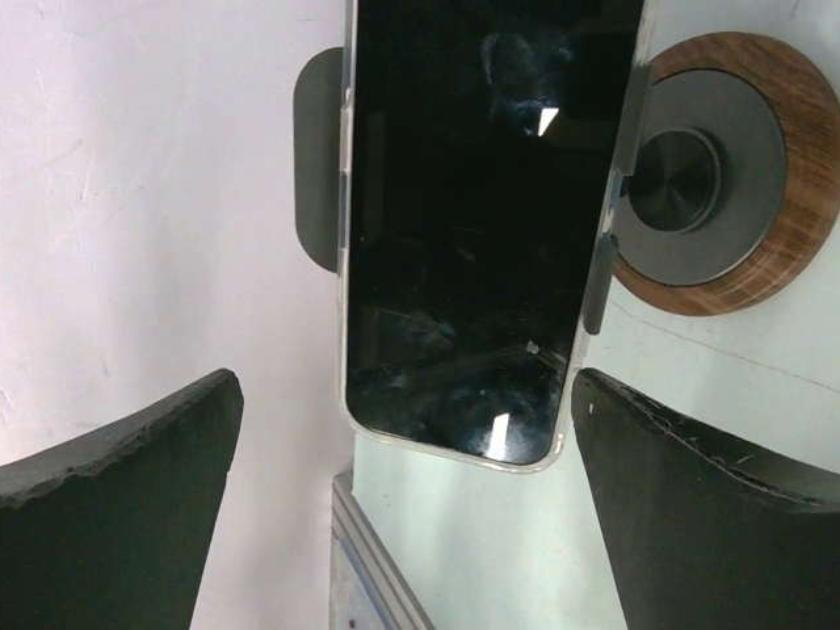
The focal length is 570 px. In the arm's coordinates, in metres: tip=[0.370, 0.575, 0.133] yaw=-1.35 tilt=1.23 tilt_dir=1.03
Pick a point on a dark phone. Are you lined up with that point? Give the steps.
Dark phone: pixel (492, 78)
Where the gripper would land if lowered straight down: (514, 366)
Offset right in the picture ~ 0.004 m
Offset up in the picture ~ 0.078 m
Picture right, in the arm's axes = (cos(yaw), sin(yaw)) = (cos(-1.35), sin(-1.35)) = (0.219, -0.976)
Picture up, in the arm's axes = (-sin(yaw), cos(yaw)) = (0.976, 0.219)
Move = offset right * picture right + offset up * picture up = 0.004 * (0.219, -0.976) + 0.078 * (0.976, 0.219) = (0.077, 0.013) m
Goal = tip + move = (0.370, 0.575) + (0.077, 0.013) = (0.447, 0.588) m
Length of the move = sqrt(0.077**2 + 0.013**2) = 0.078 m
Lined up (within 0.02 m)? 0.078 >= 0.02, so no
